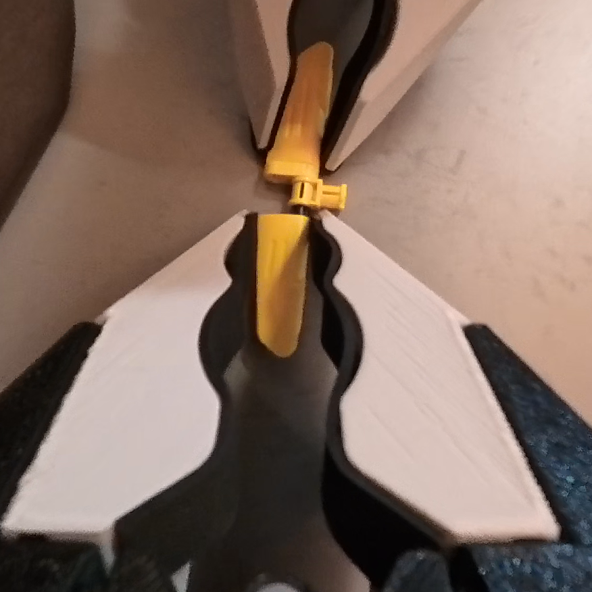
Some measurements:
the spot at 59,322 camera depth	0.152 m.
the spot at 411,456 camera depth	0.073 m.
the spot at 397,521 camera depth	0.069 m.
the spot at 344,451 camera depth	0.074 m.
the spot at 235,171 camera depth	0.158 m.
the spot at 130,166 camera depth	0.160 m.
